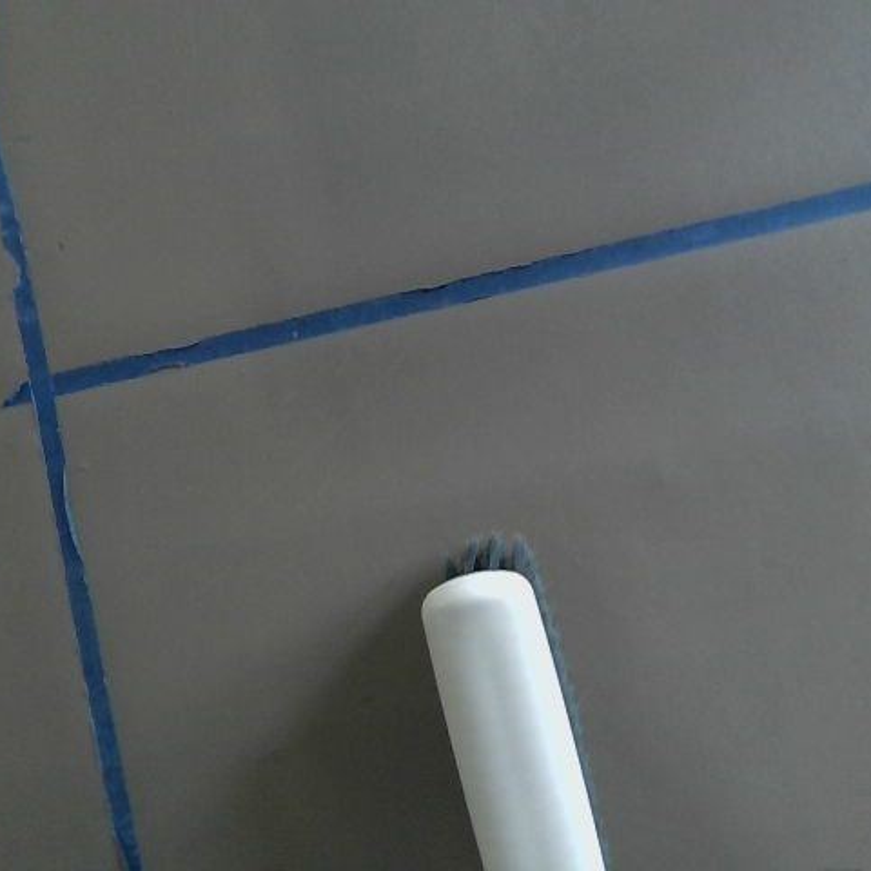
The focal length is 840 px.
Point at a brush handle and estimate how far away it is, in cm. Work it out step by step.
Location: (507, 717)
Edges: (453, 742), (567, 714)
Size in pixels = √((567 - 453)² + (742 - 714)²) = 117 px
Actual size ≈ 3.9 cm
Distance from the camera = focal length · actual size / size in pixels = 840 · 3.9 / 117 = 28.0 cm
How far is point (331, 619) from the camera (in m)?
0.343
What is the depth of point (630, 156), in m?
0.327
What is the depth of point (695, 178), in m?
0.324
